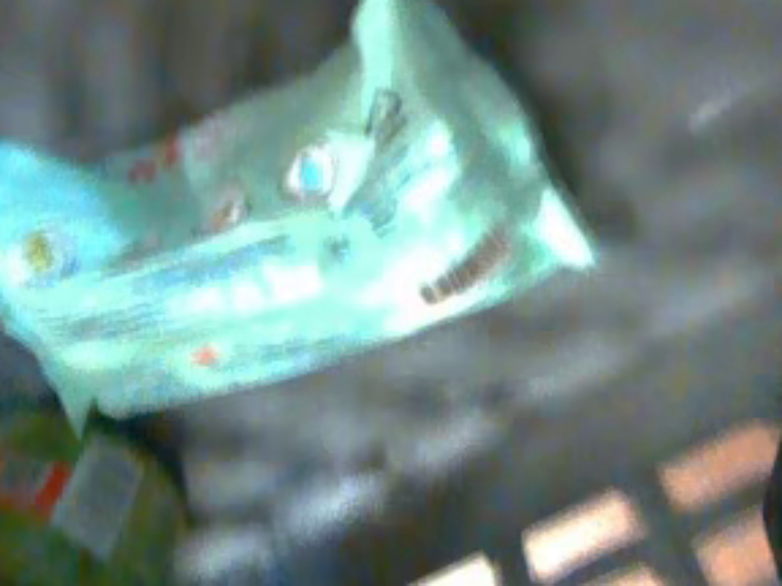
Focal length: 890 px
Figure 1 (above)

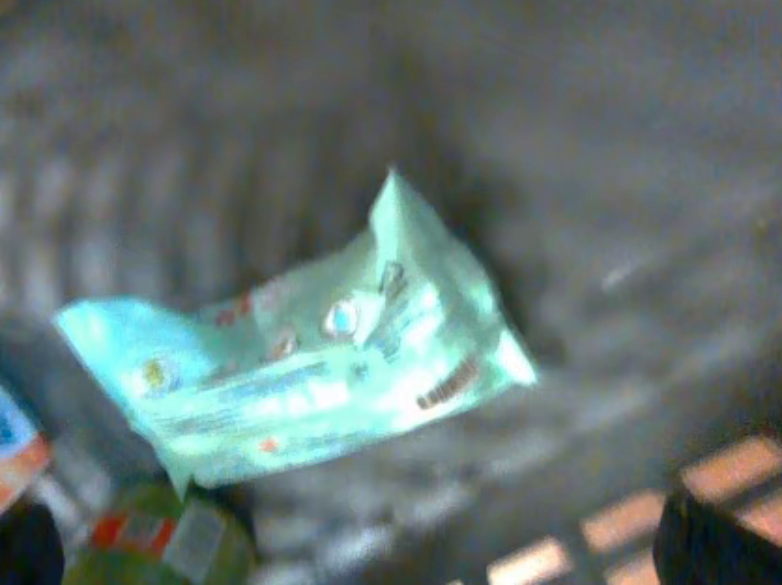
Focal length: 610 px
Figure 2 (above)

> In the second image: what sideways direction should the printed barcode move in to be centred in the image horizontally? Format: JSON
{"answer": "right"}
